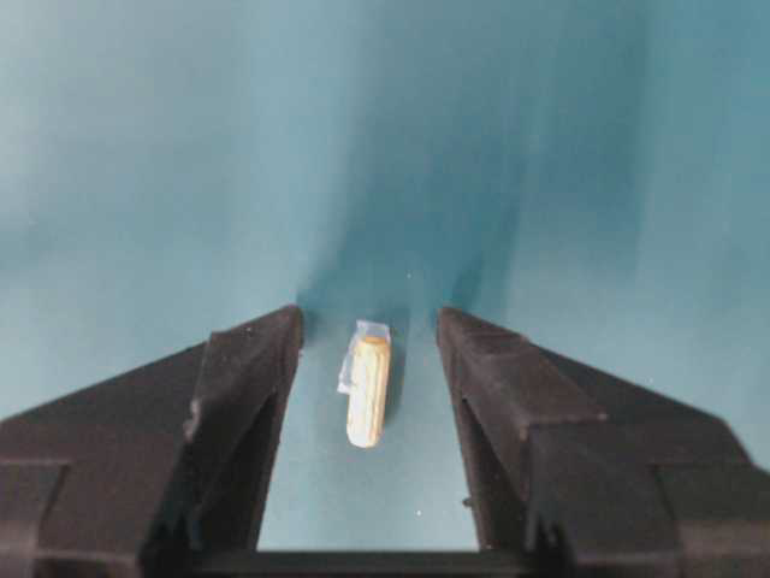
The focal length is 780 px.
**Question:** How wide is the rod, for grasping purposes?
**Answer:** approximately 0.5 inches

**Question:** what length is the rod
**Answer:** approximately 1.2 inches

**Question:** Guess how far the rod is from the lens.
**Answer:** approximately 7.1 inches

